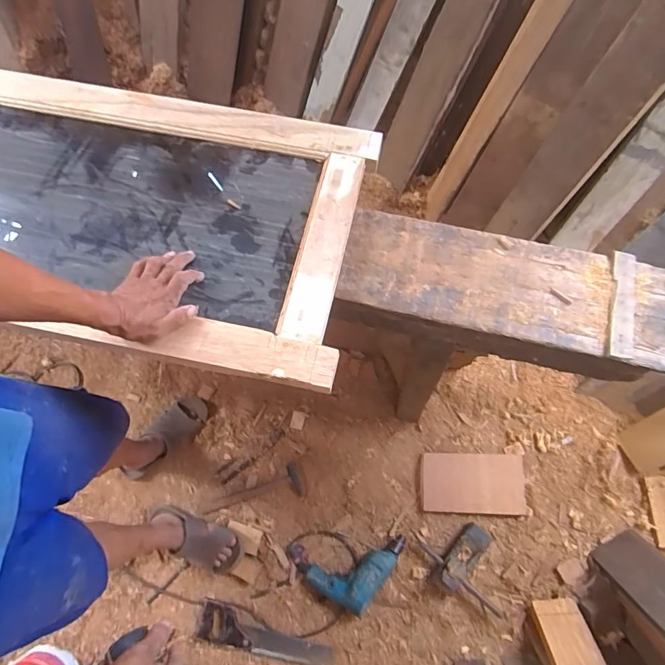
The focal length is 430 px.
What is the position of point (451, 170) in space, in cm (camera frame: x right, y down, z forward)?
(30.2, -40.6, 113.1)

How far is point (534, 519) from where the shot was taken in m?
1.063

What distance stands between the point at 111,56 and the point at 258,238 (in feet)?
2.884

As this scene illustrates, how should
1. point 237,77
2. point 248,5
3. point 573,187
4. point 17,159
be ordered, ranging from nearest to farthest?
point 17,159 < point 573,187 < point 248,5 < point 237,77

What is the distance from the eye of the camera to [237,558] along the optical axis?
3.382 feet

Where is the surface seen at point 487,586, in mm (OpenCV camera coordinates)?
(380, 624, 1024)

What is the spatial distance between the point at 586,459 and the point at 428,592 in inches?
20.65

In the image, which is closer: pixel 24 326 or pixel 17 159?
pixel 24 326

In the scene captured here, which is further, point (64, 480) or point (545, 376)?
point (545, 376)

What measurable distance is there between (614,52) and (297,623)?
1.355 metres

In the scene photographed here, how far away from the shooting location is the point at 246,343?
62.8cm

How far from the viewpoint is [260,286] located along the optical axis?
0.683 m

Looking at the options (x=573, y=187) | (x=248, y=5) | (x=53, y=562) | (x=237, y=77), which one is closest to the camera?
(x=53, y=562)

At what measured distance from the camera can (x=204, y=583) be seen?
3.501 feet

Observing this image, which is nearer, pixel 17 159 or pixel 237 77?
pixel 17 159

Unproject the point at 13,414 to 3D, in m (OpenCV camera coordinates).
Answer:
(-0.397, 0.104, 0.536)

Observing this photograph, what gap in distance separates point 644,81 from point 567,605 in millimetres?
1070

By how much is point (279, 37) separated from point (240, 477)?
3.632ft

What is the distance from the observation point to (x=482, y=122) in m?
1.043

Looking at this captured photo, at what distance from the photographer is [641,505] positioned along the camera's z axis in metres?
1.026

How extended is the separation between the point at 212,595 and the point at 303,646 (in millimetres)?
256

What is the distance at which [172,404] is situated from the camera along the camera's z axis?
4.087 feet

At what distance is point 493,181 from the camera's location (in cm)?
105.0
